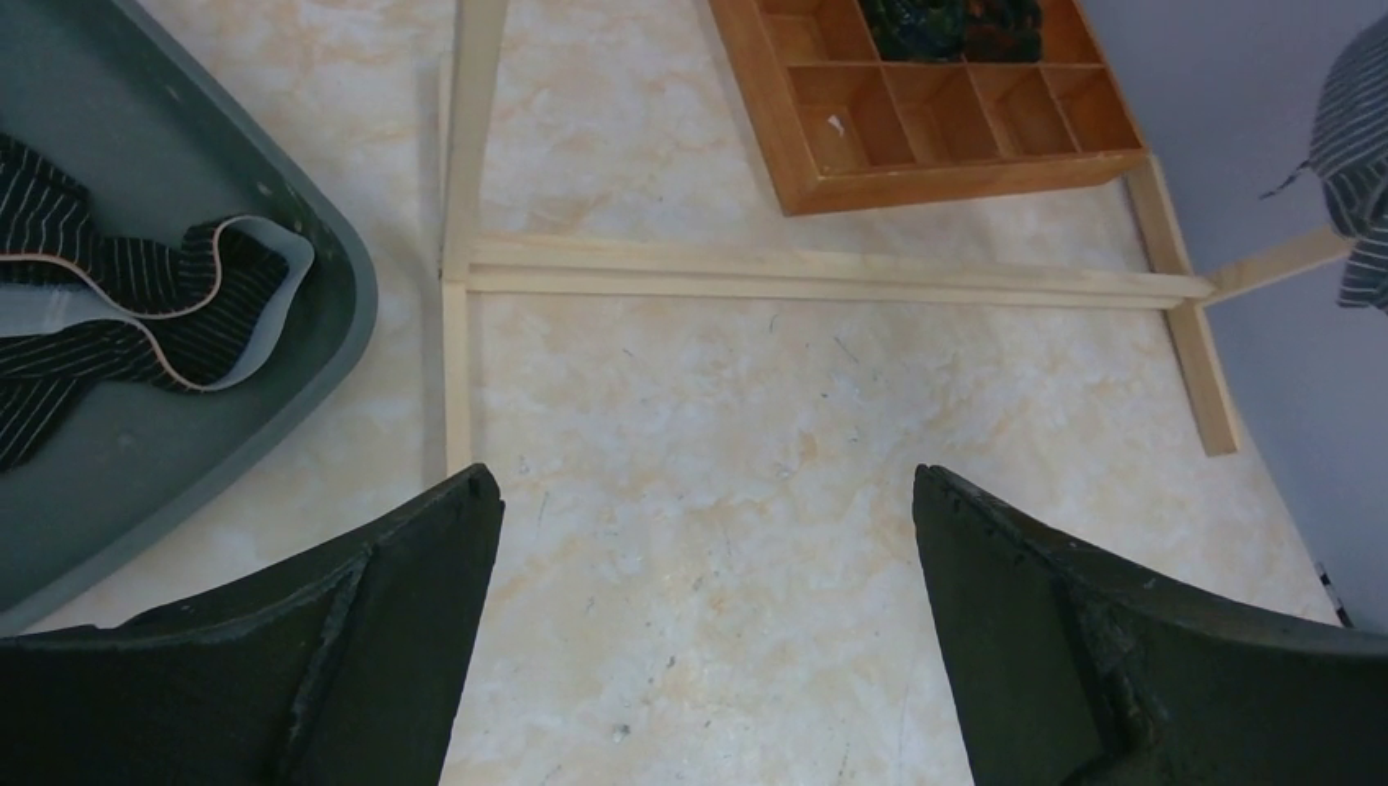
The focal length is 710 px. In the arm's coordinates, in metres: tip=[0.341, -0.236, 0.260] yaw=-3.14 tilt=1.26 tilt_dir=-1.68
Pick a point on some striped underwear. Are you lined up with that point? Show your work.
Striped underwear: at (128, 310)
Where the gripper would land if lowered vertically: (551, 593)
Gap right in the picture ≈ -0.193 m
Gap up in the picture ≈ 0.102 m
Picture right, in the arm's axes = (cos(yaw), sin(yaw)) = (cos(-3.14), sin(-3.14)) = (-1.000, -0.002)
Picture up, in the arm's axes = (-sin(yaw), cos(yaw)) = (0.002, -1.000)
Move = gap right × picture right + gap up × picture up = -0.193 × (-1.000, -0.002) + 0.102 × (0.002, -1.000) = (0.193, -0.102) m
Goal = tip + move = (0.341, -0.236) + (0.193, -0.102) = (0.534, -0.338) m
Distance to move = √(0.193² + (-0.102)²) = 0.218 m
Lined up (within 0.02 m)? 0.218 ≥ 0.02, so no
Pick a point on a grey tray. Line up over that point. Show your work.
Grey tray: at (118, 107)
Where the gripper would land if lowered vertically: (551, 593)
Gap right in the picture ≈ -0.240 m
Gap up in the picture ≈ 0.226 m
Picture right, in the arm's axes = (cos(yaw), sin(yaw)) = (cos(-3.14), sin(-3.14)) = (-1.000, -0.002)
Picture up, in the arm's axes = (-sin(yaw), cos(yaw)) = (0.002, -1.000)
Move = gap right × picture right + gap up × picture up = -0.240 × (-1.000, -0.002) + 0.226 × (0.002, -1.000) = (0.240, -0.226) m
Goal = tip + move = (0.341, -0.236) + (0.240, -0.226) = (0.581, -0.462) m
Distance to move = √(0.240² + (-0.226)²) = 0.330 m
Lined up to begin with (within 0.02 m)? 0.330 ≥ 0.02, so no
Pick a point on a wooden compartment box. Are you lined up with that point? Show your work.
Wooden compartment box: at (884, 131)
Where the gripper would land if lowered vertically: (551, 593)
Gap right in the picture ≈ 0.206 m
Gap up in the picture ≈ 0.326 m
Picture right, in the arm's axes = (cos(yaw), sin(yaw)) = (cos(-3.14), sin(-3.14)) = (-1.000, -0.002)
Picture up, in the arm's axes = (-sin(yaw), cos(yaw)) = (0.002, -1.000)
Move = gap right × picture right + gap up × picture up = 0.206 × (-1.000, -0.002) + 0.326 × (0.002, -1.000) = (-0.205, -0.326) m
Goal = tip + move = (0.341, -0.236) + (-0.205, -0.326) = (0.136, -0.562) m
Distance to move = √((-0.205)² + (-0.326)²) = 0.385 m
Lined up (within 0.02 m)? 0.385 ≥ 0.02, so no
